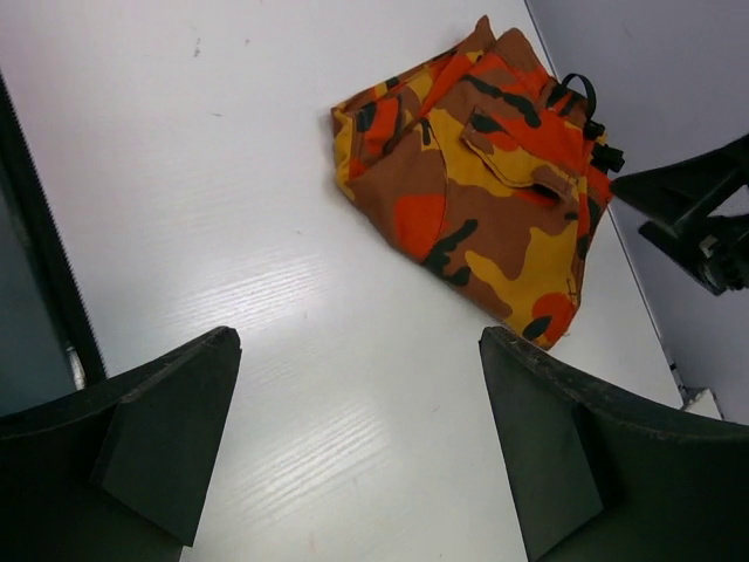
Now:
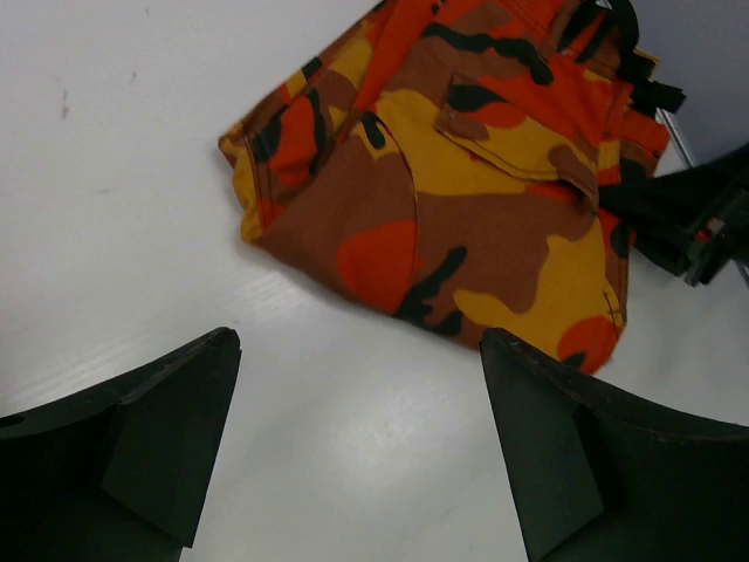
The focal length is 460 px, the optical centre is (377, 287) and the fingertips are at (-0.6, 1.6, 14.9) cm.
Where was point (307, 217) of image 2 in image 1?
[378, 177]
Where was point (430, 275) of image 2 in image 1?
[451, 235]
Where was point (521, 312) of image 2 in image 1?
[510, 278]
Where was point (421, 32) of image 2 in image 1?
[460, 77]
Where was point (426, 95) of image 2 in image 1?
[455, 117]
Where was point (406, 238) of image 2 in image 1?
[438, 207]
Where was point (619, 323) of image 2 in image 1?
[575, 303]
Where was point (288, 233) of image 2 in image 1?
[368, 183]
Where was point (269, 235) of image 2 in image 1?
[352, 184]
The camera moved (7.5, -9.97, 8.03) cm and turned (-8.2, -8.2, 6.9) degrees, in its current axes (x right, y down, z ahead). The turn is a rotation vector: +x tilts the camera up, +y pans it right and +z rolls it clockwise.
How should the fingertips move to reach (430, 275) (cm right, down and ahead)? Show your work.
Match in image 1: (451, 235)
Lens distortion: small
Corrected for the turn = (451, 235) rotated by (8.2, 8.2, -6.9) degrees = (512, 151)
Parallax in y = 151 − 275 = -124 px
Pixels from centre = 151 − 287 = -136 px
Depth = (focal length × move down − pixels from centre × move ahead) ÷ parallax = (460 × (-9.97) − (-136) × 8.03) ÷ (-124) = (-4586.2 − (-1092.08)) ÷ (-124) = -3494.12 ÷ (-124) = 28.2 cm
Right of the camera = (x − centre x) × depth ÷ focal length = (430 − 377) × 28.2 ÷ 460 = 3.2 cm
Down from the camera = (y − centre y) × depth ÷ focal length = (275 − 287) × 28.2 ÷ 460 = -0.7 cm
Offset = (right, down, depth) − fingertips = (3.2, -0.7, 28.2) − (-0.6, 1.6, 14.9) = (3.8, -2.3, 13.3) cm
Between the fingers? no
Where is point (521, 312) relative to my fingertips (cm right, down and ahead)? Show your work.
Match in image 1: (510, 278)
Lens distortion: small
Corrected for the turn = (510, 278) rotated by (8.2, 8.2, -6.9) degrees = (581, 188)
Parallax in y = 188 − 312 = -124 px
Pixels from centre = 188 − 287 = -99 px
Depth = (focal length × move down − pixels from centre × move ahead) ÷ parallax = (460 × (-9.97) − (-99) × 8.03) ÷ (-124) = (-4586.2 − (-794.97)) ÷ (-124) = -3791.23 ÷ (-124) = 30.6 cm
Right of the camera = (x − centre x) × depth ÷ focal length = (521 − 377) × 30.6 ÷ 460 = 9.6 cm
Down from the camera = (y − centre y) × depth ÷ focal length = (312 − 287) × 30.6 ÷ 460 = 1.7 cm
Offset = (right, down, depth) − fingertips = (9.6, 1.7, 30.6) − (-0.6, 1.6, 14.9) = (10.2, 0.1, 15.7) cm
Between the fingers? no
